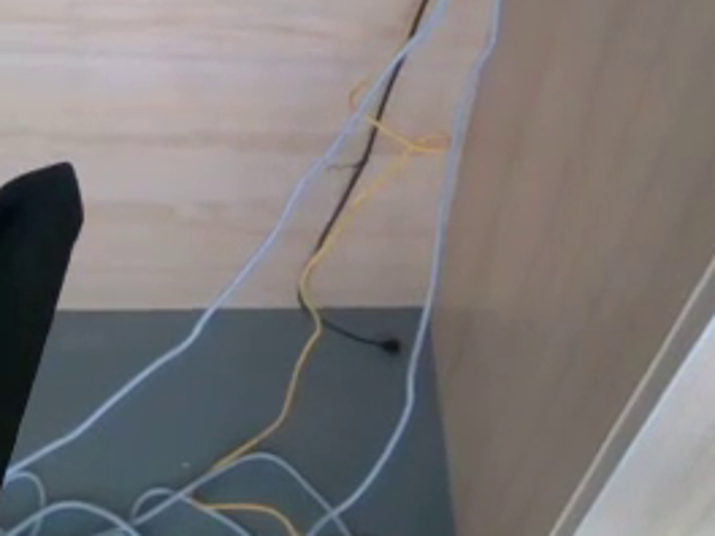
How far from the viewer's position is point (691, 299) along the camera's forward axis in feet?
1.556

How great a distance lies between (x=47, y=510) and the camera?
101.6 centimetres

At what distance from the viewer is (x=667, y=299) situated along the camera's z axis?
1.643 feet

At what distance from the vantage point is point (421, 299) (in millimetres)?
1171

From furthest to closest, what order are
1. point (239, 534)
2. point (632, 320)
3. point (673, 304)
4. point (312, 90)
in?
point (239, 534) → point (312, 90) → point (632, 320) → point (673, 304)

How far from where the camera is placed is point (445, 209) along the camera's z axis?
3.431ft

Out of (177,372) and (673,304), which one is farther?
(177,372)

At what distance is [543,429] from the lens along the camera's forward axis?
71.9 centimetres

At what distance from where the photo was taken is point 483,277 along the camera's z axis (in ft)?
2.942

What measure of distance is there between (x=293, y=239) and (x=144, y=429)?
0.281m

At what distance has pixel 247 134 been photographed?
957 millimetres

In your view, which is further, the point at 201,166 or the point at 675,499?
the point at 201,166

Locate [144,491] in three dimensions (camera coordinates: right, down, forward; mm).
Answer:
(-237, 251, 1032)

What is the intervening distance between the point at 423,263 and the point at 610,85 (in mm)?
556

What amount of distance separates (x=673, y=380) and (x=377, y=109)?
50.9 centimetres

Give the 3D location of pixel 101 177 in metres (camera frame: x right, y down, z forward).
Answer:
(-0.281, -0.099, 1.003)

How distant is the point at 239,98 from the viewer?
921 mm

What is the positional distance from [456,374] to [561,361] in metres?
0.360

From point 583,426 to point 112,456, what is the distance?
0.616 metres

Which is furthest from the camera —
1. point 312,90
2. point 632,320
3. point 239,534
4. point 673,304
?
point 239,534

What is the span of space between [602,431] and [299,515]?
51.5cm

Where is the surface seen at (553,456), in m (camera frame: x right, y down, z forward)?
(0.148, 0.142, 0.689)
